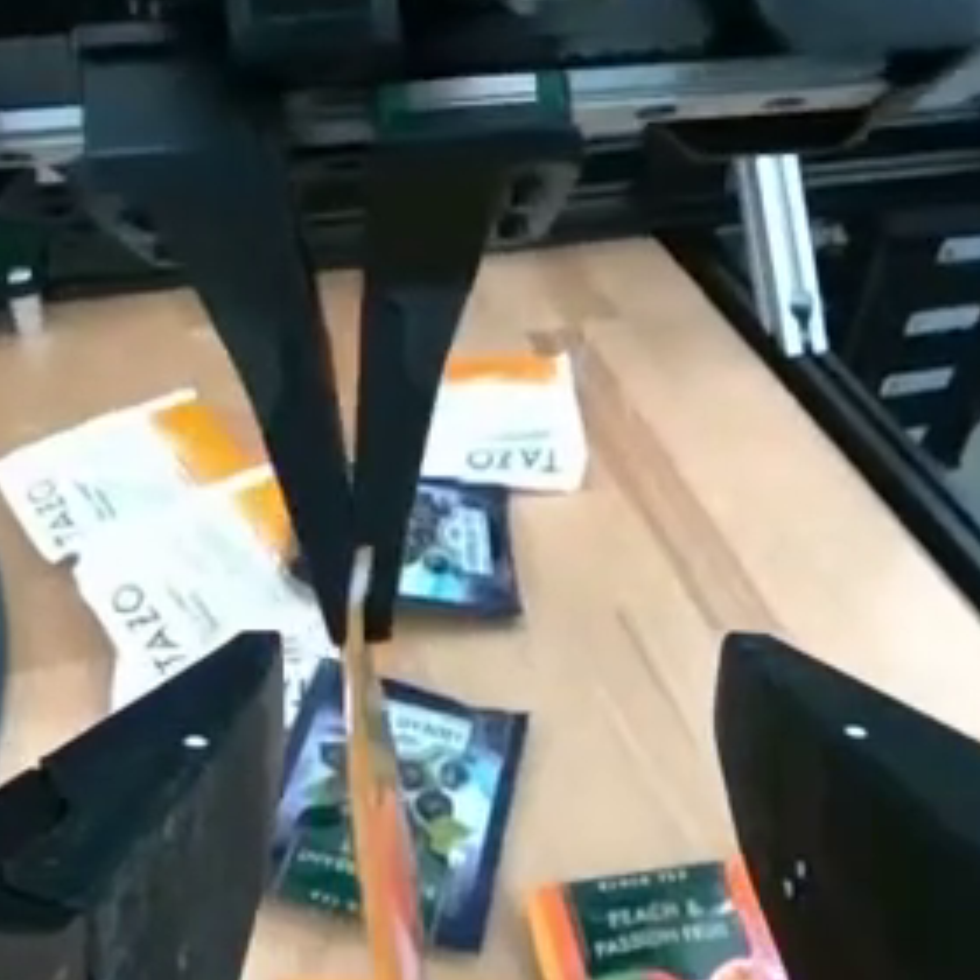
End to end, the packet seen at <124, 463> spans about 8 centimeters.
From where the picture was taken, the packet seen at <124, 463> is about 41 centimeters away.
